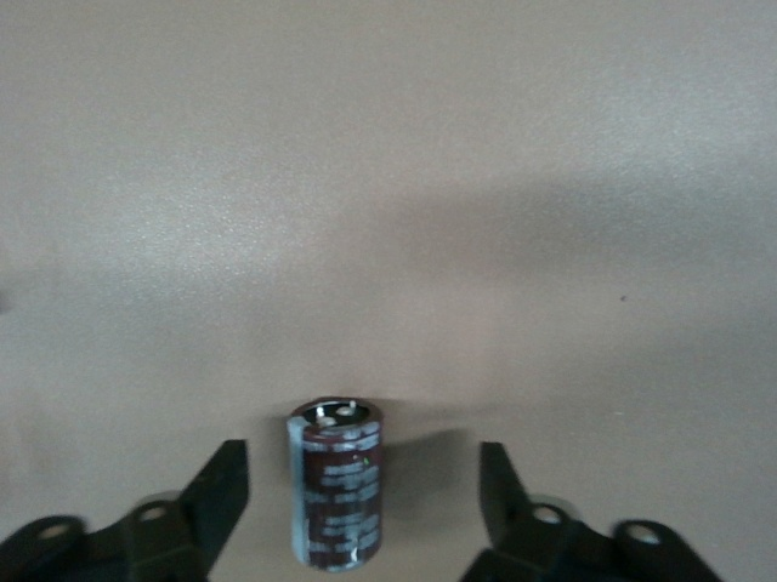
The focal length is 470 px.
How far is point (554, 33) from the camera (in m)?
0.145
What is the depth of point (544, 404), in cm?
16.1
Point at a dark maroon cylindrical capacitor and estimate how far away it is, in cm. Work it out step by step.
Pixel: (336, 500)
Opposite edges: (292, 487), (381, 483)
Span in the image = √((381 - 292)² + (487 - 483)²) = 89 px
Actual span ≈ 2.7 cm
Depth = focal length · actual span / span in the image = 470 · 2.7 / 89 = 14.3 cm
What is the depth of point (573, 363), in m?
0.159
